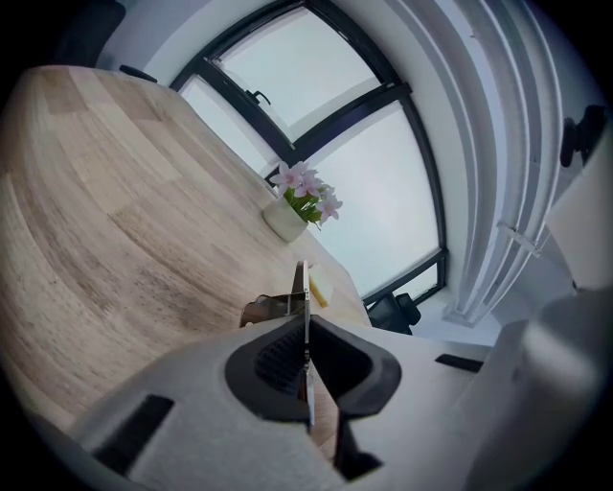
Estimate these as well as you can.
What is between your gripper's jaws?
A thin, flat object seen edge-on, possibly glasses

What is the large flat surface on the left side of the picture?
A wooden tabletop

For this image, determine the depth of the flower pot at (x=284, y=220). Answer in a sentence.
The camera depth at the flower pot at (x=284, y=220) is 35.8 cm.

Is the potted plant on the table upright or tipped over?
Upright

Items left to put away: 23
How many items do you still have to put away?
I still have 23 items to put away.

